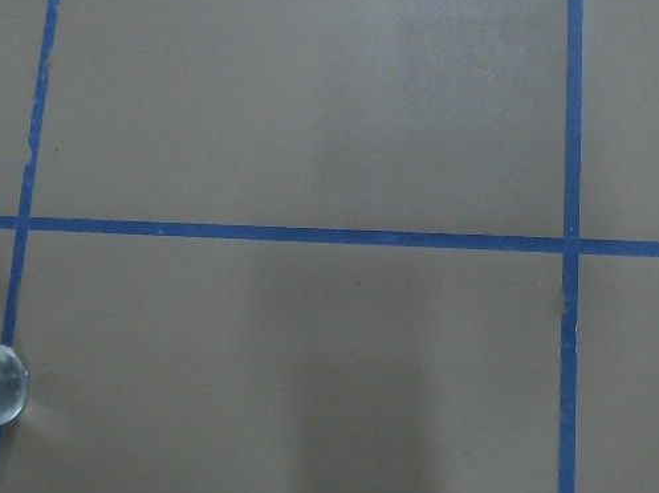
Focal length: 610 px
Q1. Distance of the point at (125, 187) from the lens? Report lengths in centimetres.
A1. 46.6

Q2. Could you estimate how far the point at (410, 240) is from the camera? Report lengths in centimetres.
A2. 42.2

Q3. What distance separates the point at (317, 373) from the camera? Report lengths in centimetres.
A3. 42.6

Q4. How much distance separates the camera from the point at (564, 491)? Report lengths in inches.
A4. 15.3

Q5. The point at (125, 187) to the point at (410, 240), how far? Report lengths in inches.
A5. 8.5

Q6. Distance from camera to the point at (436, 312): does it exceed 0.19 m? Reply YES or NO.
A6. YES

